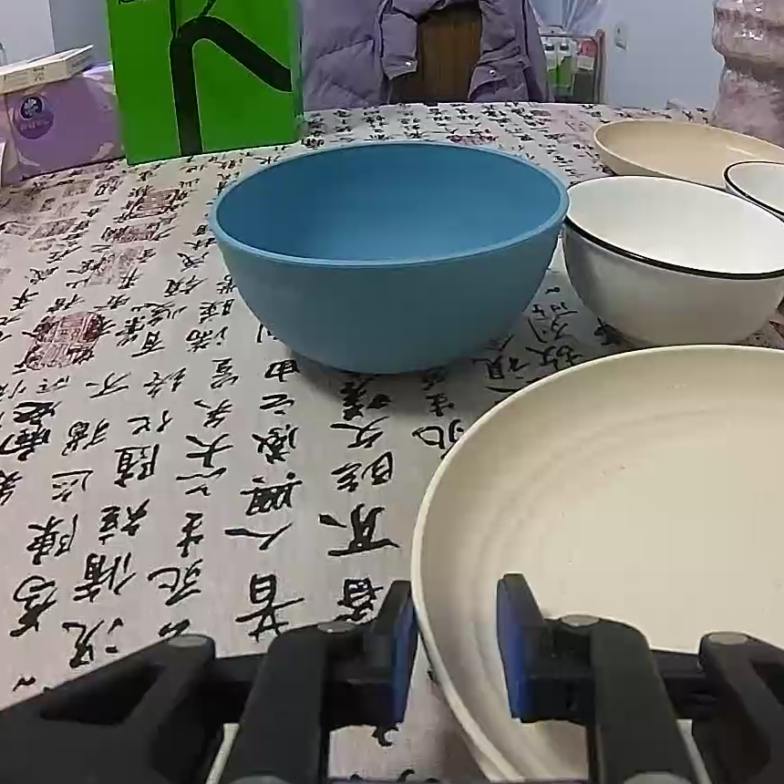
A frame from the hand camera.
Operator: Does the blue bowl at (441, 283) measure less than 170 millimeters from side to side? Format: JSON
Robot: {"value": true}
Operator: From this vantage point, how far off is the large cream plate at (684, 493), in millimeters? Format: JSON
Robot: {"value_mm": 213}
